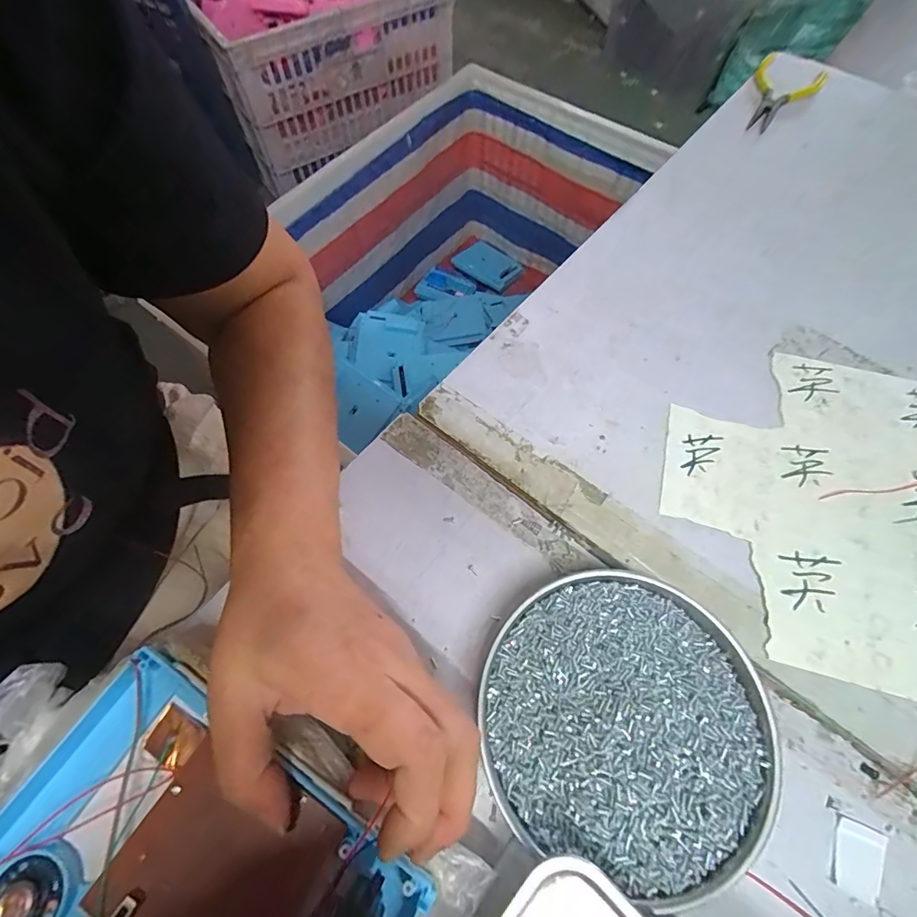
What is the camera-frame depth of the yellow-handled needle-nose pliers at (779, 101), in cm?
45.8
